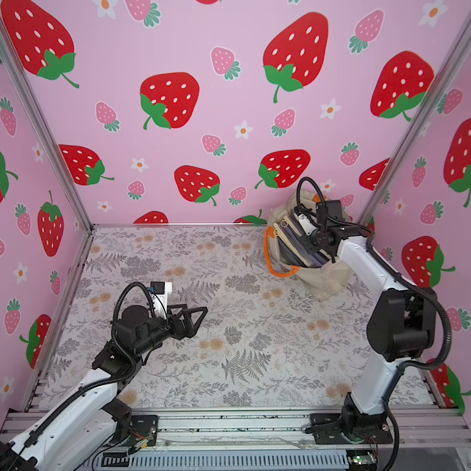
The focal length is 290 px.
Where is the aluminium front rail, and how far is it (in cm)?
(420, 440), 74.5 cm
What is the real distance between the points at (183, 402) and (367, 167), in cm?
102.7
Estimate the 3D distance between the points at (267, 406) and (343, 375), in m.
0.25
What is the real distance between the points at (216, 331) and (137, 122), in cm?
73.1
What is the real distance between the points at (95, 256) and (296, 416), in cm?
88.9
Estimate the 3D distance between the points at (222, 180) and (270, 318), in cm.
54.7
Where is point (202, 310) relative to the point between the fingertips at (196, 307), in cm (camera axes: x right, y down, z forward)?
1.8, -0.2, -5.1
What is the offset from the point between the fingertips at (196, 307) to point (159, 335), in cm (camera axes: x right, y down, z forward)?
-8.2, 4.9, -9.8
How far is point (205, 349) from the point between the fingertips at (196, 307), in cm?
20.3
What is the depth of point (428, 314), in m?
0.51
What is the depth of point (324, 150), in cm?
101.6
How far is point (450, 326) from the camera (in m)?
0.42
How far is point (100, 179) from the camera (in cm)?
109.9
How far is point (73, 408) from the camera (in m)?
0.50
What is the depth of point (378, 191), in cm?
111.7
